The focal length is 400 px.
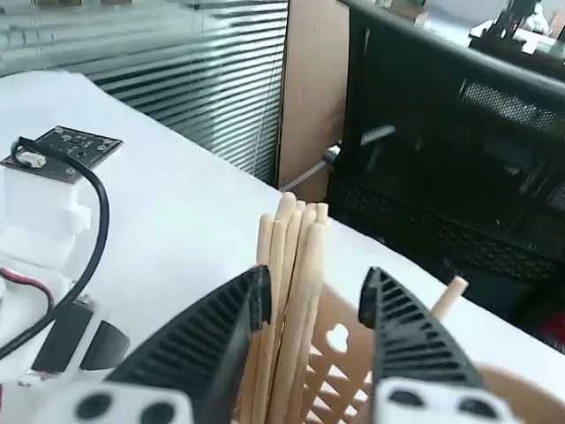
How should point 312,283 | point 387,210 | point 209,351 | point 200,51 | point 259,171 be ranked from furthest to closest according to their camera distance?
point 259,171 → point 200,51 → point 387,210 → point 312,283 → point 209,351

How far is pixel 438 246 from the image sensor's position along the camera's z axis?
26.15 inches

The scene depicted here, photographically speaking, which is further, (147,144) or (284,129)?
(284,129)

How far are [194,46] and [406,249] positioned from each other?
0.634 m

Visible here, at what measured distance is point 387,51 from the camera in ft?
1.695

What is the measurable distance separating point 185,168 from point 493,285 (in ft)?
1.699

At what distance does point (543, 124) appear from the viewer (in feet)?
1.421

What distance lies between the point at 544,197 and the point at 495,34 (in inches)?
27.32

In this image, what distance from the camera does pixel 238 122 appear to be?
112.6cm

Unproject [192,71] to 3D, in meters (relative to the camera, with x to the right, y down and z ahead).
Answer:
(-0.228, -0.324, 0.917)

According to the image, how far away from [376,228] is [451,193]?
0.485 feet

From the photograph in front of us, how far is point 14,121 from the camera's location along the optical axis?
0.490 m

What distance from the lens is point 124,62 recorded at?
0.771 metres

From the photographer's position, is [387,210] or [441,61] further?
[387,210]

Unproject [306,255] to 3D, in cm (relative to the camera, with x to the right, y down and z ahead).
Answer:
(0.6, 1.6, 14.6)

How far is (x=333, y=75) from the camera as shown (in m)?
1.264

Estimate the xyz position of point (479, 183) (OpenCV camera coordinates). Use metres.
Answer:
(0.266, -0.041, 0.565)

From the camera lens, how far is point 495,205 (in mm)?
576

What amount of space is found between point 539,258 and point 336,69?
0.877 meters

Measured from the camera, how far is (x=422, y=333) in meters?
0.100

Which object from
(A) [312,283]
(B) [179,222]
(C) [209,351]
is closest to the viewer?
(C) [209,351]

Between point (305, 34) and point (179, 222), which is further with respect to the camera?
point (305, 34)

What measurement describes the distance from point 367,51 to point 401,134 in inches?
5.10
